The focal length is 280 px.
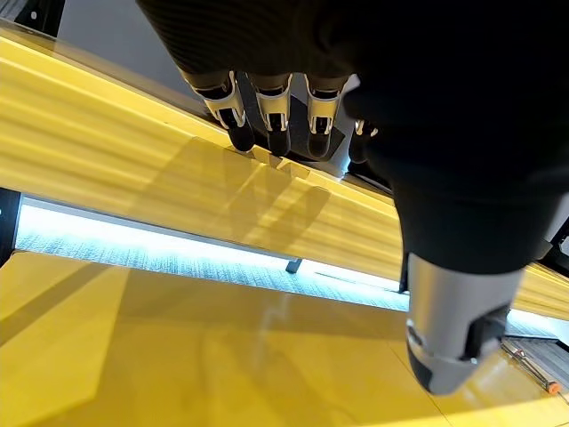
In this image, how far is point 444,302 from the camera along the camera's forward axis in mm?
68

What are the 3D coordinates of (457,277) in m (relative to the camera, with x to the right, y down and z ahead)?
(0.038, 0.011, 0.063)

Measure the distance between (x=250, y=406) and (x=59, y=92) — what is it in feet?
1.194

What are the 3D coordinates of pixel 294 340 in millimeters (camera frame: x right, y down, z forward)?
(8, 202, 507)

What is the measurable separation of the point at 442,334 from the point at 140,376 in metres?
0.347

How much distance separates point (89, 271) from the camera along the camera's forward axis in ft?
1.431

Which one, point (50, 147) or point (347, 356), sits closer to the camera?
point (50, 147)

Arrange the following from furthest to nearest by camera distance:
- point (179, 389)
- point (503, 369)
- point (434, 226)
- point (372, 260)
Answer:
point (503, 369) → point (179, 389) → point (372, 260) → point (434, 226)

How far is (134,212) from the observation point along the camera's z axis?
4.72 inches

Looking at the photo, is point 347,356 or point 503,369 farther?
point 503,369

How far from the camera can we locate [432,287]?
0.224ft

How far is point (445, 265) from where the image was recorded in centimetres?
6.3

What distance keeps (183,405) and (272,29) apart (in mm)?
360

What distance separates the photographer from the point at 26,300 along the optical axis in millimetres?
334

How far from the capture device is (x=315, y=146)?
17.2cm

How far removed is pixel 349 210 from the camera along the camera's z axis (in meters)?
0.165

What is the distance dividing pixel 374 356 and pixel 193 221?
0.557m

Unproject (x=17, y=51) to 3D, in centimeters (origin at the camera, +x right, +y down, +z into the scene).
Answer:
(-10.3, -6.7, 10.3)

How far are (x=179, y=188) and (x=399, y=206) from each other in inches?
3.75

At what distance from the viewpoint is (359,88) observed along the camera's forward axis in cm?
6.2

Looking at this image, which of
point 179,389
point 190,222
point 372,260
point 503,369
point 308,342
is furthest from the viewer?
point 503,369

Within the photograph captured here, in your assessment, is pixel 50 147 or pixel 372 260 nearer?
pixel 50 147
